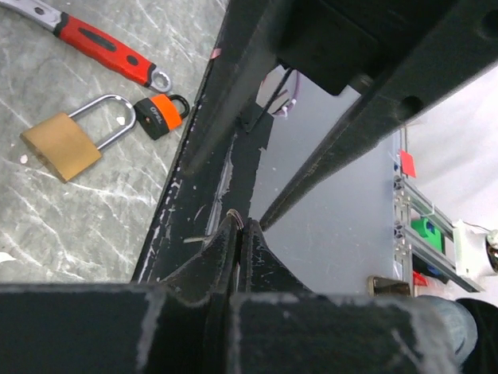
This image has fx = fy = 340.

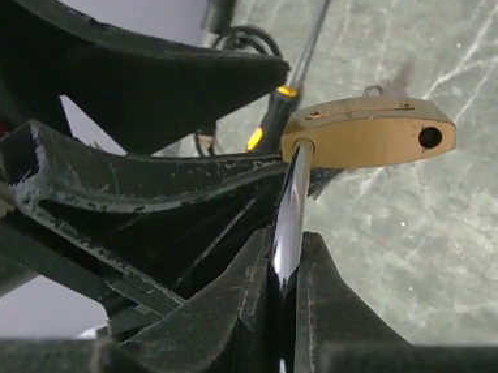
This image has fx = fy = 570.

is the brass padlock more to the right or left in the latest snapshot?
Right.
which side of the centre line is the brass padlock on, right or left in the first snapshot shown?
Left.
